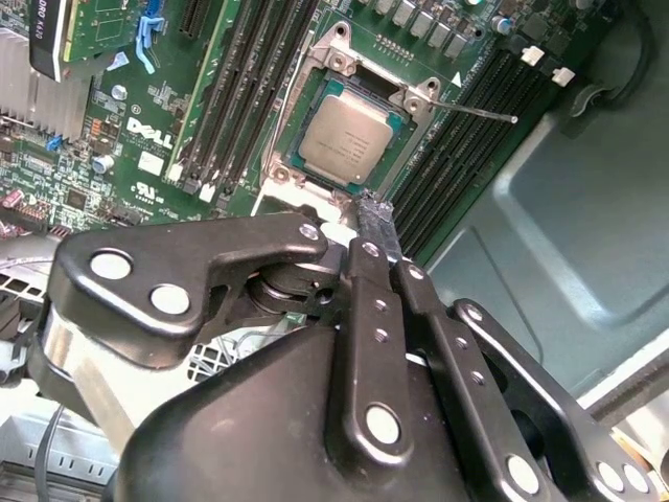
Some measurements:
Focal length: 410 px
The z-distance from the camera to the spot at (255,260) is 3.8 inches.
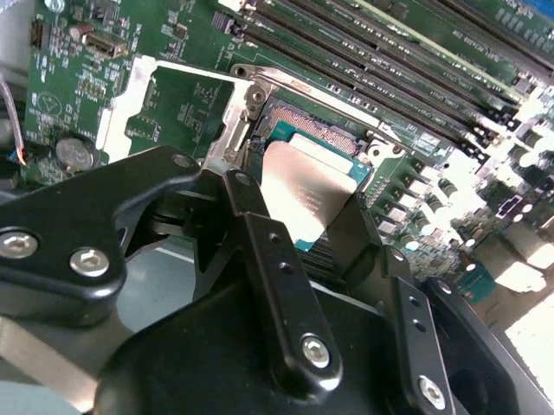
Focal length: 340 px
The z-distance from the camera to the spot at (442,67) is 6.4 inches.
